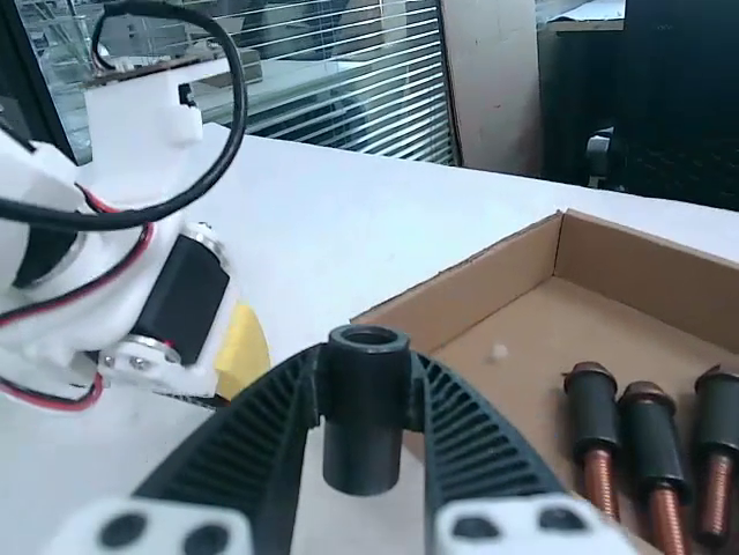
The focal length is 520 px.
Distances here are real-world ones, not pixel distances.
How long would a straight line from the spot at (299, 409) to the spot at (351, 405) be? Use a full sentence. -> The spot at (299, 409) and the spot at (351, 405) are 0.014 metres apart.
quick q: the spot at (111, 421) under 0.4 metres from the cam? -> yes
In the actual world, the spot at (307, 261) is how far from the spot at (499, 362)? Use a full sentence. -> The Euclidean distance from the spot at (307, 261) to the spot at (499, 362) measures 0.157 metres.
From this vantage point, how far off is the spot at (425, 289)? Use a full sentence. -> The spot at (425, 289) sits 0.241 metres from the camera.
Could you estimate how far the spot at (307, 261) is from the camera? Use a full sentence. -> The distance between the lens and the spot at (307, 261) is 0.361 metres.
